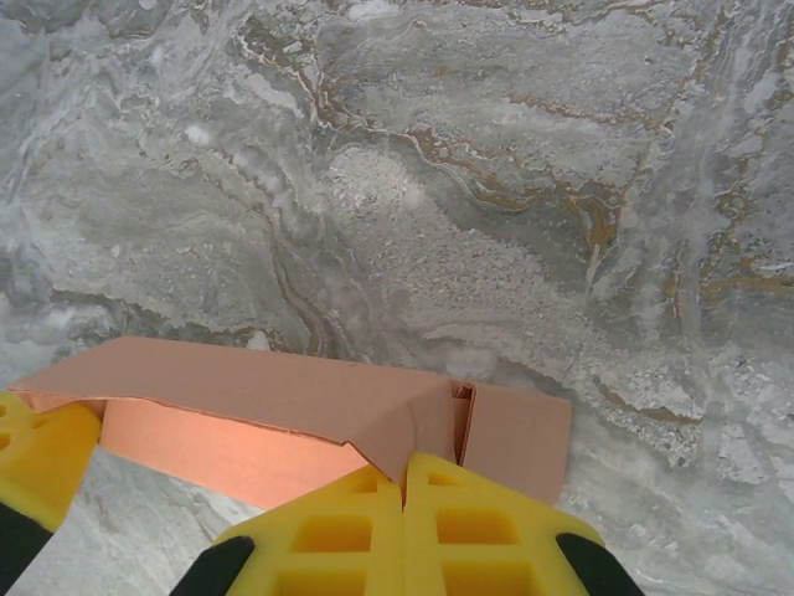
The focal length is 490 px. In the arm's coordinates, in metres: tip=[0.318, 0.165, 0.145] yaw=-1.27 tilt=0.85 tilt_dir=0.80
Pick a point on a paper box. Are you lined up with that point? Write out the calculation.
Paper box: pixel (356, 410)
Spot straight below the gripper: (533, 459)
Gap right in the image ≈ -0.005 m
Gap up in the image ≈ 0.014 m
Image right, in the arm's axes = (cos(yaw), sin(yaw)) = (cos(-1.27), sin(-1.27)) = (0.296, -0.955)
Image up, in the arm's axes = (-sin(yaw), cos(yaw)) = (0.955, 0.296)
Move = gap right · image right + gap up · image up = -0.005 · (0.296, -0.955) + 0.014 · (0.955, 0.296) = (0.012, 0.009) m
Target = tip + move = (0.318, 0.165) + (0.012, 0.009) = (0.330, 0.174) m
Distance to move = √(0.012² + 0.009²) = 0.015 m
Lined up (within 0.02 m)? 0.015 < 0.02, so yes
